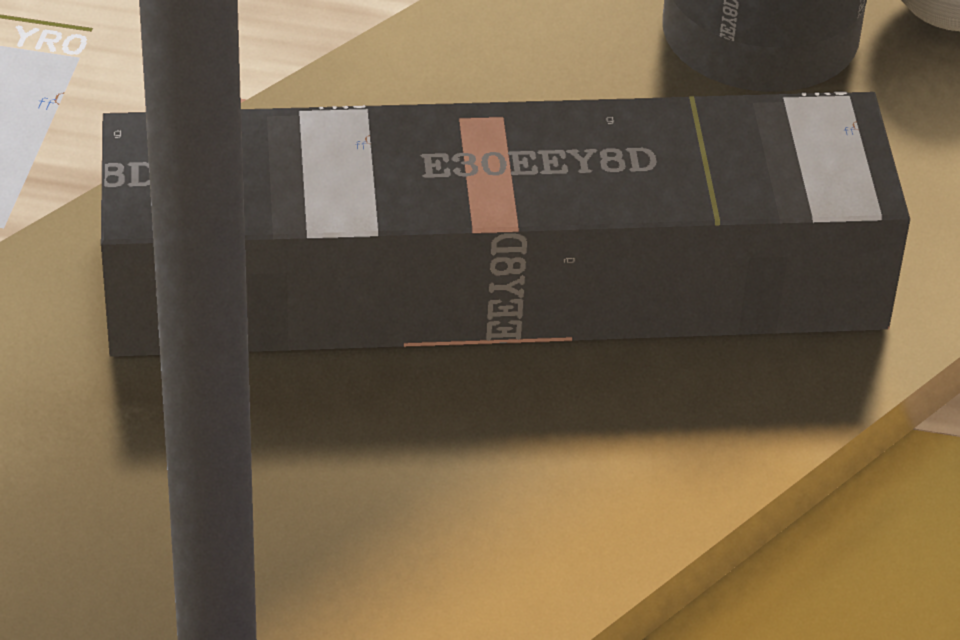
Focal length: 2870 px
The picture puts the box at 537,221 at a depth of 65.8 centimetres.
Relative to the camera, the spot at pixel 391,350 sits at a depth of 68.0 centimetres.
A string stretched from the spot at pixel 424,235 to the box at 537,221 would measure 2.6 centimetres.
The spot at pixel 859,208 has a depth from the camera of 66.6 centimetres.
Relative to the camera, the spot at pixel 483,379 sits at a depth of 67.5 centimetres.
